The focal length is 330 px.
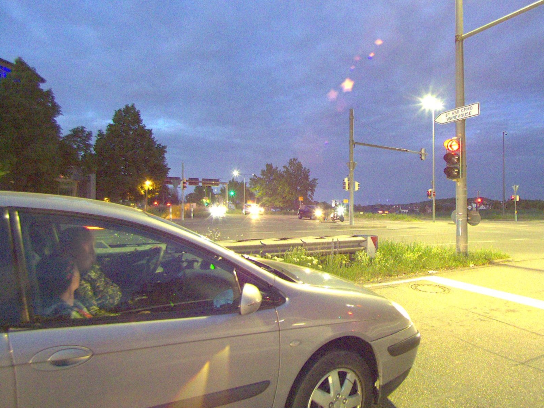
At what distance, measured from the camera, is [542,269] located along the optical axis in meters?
7.74

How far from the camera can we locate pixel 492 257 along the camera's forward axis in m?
8.96

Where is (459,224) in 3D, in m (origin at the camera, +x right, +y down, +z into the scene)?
(5.42, 0.57, 9.31)

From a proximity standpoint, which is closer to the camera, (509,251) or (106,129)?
(509,251)

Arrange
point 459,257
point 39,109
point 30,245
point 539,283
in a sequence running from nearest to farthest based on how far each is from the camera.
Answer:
1. point 30,245
2. point 539,283
3. point 459,257
4. point 39,109

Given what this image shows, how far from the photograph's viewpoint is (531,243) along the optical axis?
13484 mm

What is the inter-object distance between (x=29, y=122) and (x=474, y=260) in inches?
1291

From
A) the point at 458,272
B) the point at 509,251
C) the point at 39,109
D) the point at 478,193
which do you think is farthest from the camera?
the point at 478,193

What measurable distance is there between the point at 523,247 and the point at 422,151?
669 inches

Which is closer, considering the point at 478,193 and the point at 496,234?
the point at 496,234

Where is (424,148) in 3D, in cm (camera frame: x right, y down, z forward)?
(1304, -455, 2771)

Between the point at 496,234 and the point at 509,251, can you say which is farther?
the point at 496,234

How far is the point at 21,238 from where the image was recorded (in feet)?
6.17

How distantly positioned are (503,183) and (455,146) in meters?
48.2

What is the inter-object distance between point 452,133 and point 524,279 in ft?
14.7

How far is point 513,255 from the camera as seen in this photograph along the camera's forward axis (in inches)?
400

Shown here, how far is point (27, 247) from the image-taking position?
7.23ft

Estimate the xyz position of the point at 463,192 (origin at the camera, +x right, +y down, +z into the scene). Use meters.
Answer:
(5.49, -0.30, 9.24)

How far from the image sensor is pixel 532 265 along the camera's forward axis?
27.2ft

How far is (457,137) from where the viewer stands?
9.32m

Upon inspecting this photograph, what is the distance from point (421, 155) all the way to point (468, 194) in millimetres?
20305

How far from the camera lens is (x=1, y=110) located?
28.7m

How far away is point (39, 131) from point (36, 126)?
38.7 inches
